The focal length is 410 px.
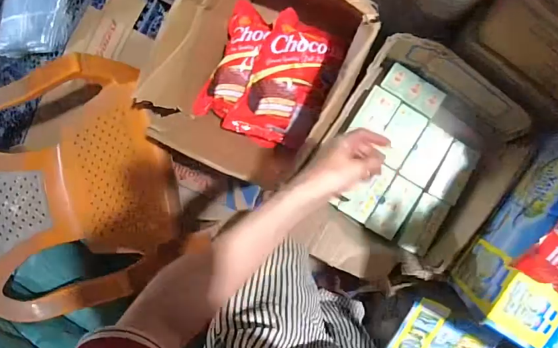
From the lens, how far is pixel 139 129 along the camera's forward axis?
36.81 inches

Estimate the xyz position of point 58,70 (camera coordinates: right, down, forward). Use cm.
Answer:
(-51.7, -22.9, 81.3)

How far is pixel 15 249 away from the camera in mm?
840

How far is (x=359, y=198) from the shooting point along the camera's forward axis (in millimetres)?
880

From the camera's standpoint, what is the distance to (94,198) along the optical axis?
0.968m

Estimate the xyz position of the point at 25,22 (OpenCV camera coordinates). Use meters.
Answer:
(-0.968, -0.539, 1.214)

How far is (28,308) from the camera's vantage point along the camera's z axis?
2.430 feet

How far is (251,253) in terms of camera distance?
42.0 centimetres

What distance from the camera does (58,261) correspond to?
35.89 inches

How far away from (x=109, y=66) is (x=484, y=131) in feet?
2.792

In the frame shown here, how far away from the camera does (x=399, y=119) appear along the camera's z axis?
33.68 inches

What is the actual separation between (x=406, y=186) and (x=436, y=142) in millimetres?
120

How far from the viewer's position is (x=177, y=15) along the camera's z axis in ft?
2.357

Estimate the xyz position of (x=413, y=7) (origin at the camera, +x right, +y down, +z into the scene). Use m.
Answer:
(0.288, -0.384, 0.838)
